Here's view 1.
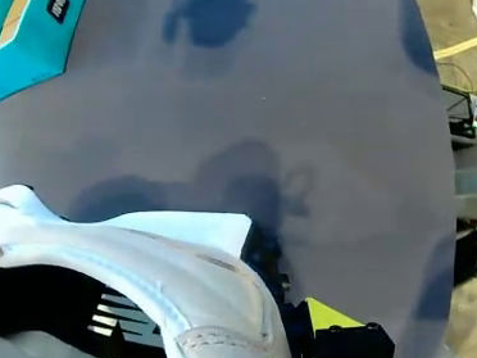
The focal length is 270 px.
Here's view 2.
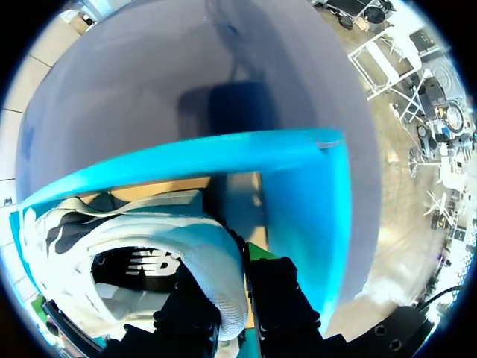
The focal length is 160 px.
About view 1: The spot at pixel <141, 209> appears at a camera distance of 353 mm.
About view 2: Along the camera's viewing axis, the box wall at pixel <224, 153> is 48 mm out.
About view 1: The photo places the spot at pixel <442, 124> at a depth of 344 mm.
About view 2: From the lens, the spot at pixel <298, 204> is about 86 mm away.
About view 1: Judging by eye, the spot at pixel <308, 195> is 346 mm from the camera.
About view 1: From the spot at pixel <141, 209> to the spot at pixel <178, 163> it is 81 mm.
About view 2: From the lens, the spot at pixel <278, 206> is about 132 mm away.
